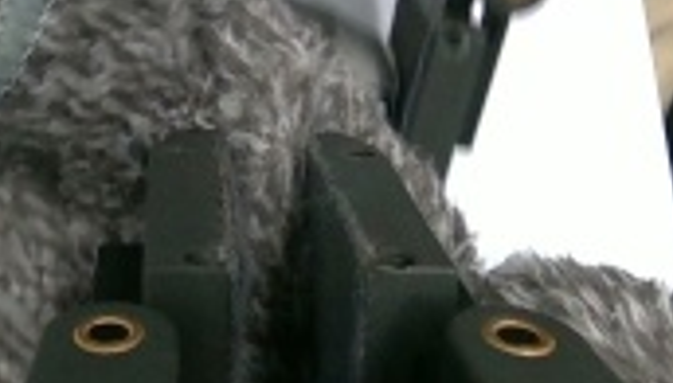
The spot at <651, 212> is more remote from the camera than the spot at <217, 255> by 0.105 m.
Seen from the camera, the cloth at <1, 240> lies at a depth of 0.088 m.
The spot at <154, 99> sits 0.090 m from the camera.
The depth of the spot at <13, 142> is 0.090 m.
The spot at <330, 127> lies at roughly 0.096 m from the camera.
